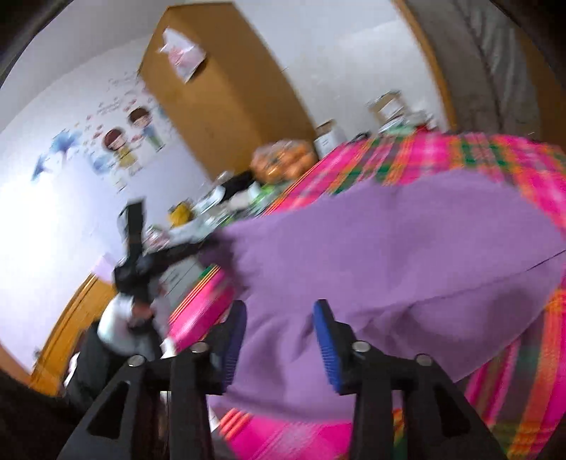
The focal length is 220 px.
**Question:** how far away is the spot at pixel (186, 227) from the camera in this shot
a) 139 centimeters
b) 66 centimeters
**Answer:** a)

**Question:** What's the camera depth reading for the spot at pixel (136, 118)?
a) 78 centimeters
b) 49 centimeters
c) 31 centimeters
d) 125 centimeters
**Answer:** d)

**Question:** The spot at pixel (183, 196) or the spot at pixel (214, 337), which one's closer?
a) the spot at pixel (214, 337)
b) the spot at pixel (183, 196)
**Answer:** a)

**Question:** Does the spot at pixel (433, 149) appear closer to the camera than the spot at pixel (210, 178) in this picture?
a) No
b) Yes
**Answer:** b)

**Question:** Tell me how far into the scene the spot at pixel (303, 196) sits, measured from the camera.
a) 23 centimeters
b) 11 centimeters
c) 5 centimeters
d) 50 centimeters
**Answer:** d)

